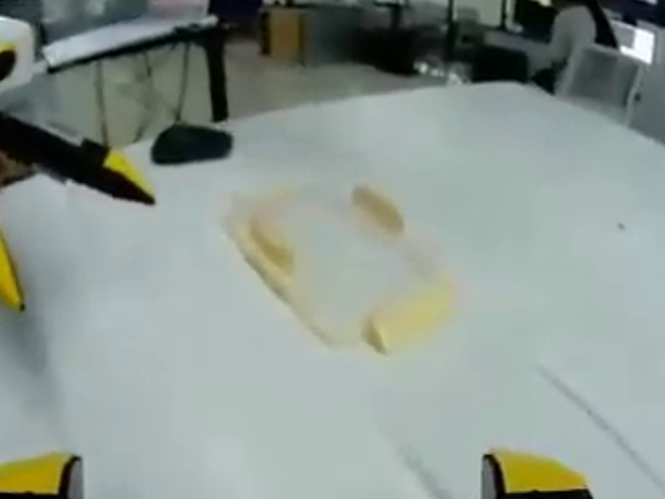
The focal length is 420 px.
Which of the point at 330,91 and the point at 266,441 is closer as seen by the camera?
the point at 266,441

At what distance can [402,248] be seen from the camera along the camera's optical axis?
0.338m

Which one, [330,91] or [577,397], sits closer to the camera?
[577,397]

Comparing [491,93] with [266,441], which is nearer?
[266,441]

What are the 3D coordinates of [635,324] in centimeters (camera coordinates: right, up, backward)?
(24.1, -5.6, -26.9)

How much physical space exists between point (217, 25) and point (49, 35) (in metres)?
5.659

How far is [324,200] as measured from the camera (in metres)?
0.401

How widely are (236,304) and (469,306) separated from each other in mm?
160

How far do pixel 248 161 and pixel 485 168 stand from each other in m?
0.285

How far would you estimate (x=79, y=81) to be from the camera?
793 mm

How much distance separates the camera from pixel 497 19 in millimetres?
4635

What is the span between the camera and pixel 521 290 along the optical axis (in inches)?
11.87

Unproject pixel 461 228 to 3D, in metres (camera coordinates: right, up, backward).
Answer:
(0.116, 0.019, -0.372)

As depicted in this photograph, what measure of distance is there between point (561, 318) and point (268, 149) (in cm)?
38.0

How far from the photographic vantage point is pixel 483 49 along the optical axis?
4.348 metres

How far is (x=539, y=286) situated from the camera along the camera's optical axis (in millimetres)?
306

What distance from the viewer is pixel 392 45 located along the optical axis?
15.891ft

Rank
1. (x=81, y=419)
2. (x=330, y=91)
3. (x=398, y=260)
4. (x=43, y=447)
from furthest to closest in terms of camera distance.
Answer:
1. (x=330, y=91)
2. (x=398, y=260)
3. (x=81, y=419)
4. (x=43, y=447)

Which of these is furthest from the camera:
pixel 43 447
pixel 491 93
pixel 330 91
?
pixel 330 91

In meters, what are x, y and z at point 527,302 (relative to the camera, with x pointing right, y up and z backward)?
(0.145, -0.038, -0.290)

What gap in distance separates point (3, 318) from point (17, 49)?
194mm

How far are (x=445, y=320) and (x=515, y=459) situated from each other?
179 mm

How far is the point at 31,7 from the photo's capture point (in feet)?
12.814
